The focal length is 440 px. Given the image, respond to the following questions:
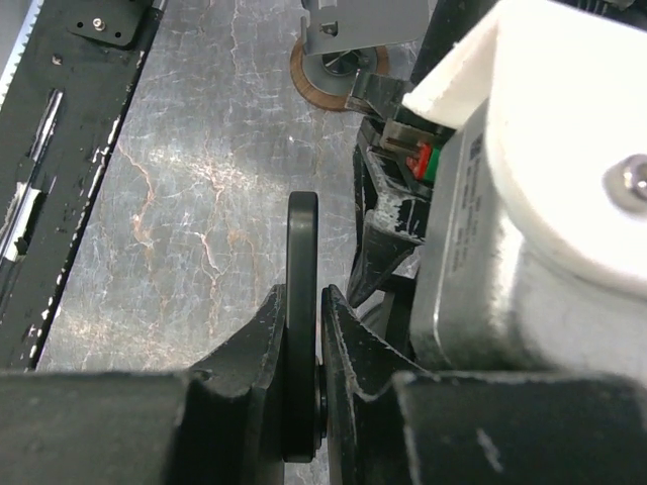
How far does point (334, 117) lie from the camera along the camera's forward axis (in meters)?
0.414

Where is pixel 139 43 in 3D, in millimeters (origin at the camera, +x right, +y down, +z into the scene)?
(-182, -196, 424)

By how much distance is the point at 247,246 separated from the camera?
39.6 centimetres

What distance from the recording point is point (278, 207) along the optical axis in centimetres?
40.1

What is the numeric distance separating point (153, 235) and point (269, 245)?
0.108m

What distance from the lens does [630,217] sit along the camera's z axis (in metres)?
0.045

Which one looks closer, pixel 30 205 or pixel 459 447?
pixel 459 447

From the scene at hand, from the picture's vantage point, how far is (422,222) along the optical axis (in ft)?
0.350

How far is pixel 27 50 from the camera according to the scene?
42.0cm

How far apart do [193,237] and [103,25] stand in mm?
230

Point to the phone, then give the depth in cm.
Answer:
[302,253], 10.7 cm

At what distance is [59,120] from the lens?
411 millimetres

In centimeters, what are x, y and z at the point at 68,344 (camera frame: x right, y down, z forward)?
(-22.8, 9.1, 38.2)

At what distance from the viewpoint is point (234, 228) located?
39.8 centimetres

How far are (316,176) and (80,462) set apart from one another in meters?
0.384

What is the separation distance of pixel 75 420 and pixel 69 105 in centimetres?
46.7

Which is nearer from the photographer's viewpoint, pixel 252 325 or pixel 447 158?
pixel 447 158

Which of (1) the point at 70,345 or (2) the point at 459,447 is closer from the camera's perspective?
(2) the point at 459,447
